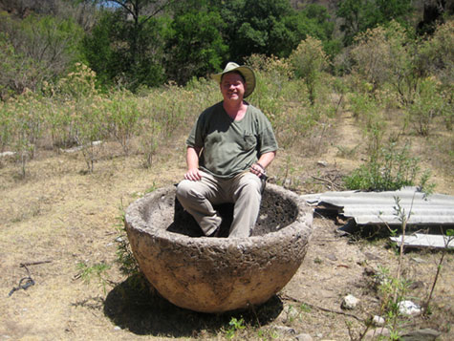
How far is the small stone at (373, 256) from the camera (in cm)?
369.9
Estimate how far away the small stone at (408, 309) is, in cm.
284.0
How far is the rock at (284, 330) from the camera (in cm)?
268.0
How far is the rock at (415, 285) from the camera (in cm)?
314.8
